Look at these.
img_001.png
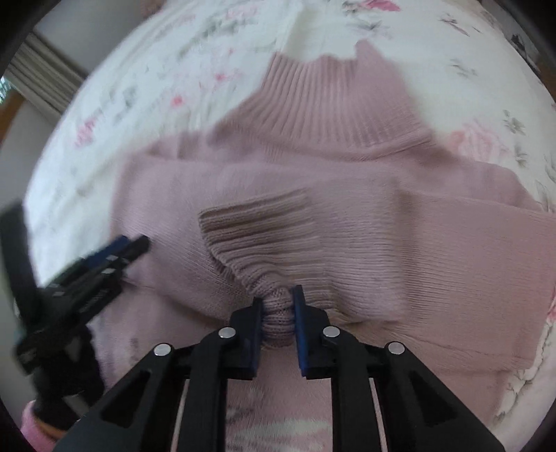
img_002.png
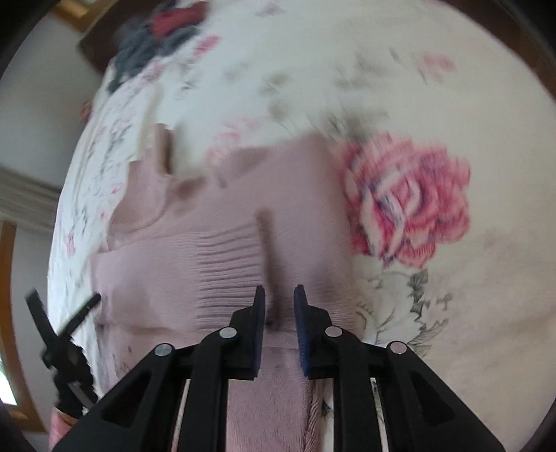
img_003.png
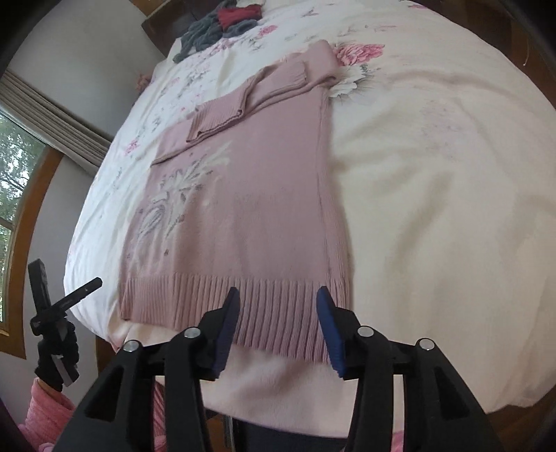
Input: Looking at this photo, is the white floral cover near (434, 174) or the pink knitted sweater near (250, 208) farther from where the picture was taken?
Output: pink knitted sweater
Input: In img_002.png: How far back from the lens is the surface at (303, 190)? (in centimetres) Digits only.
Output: 14.0
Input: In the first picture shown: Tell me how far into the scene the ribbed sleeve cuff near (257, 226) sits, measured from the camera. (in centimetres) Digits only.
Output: 13.8
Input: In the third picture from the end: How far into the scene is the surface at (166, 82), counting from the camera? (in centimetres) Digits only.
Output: 23.7
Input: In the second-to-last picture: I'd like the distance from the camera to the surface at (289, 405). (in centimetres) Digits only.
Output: 11.7
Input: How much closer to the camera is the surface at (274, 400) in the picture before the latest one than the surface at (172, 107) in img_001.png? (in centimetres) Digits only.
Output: 9.2
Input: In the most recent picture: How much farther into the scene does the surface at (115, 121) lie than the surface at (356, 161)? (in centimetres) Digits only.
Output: 96.2
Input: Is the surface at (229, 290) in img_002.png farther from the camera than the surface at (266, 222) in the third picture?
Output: No
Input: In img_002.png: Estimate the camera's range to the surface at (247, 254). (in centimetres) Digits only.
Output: 14.9
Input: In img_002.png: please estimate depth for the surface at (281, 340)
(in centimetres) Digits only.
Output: 12.9
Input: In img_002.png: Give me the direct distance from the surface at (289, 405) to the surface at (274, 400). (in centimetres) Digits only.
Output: 1.2
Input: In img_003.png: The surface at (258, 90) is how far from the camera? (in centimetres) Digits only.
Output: 35.4
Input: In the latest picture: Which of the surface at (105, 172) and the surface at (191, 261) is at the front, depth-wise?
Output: surface at (191, 261)
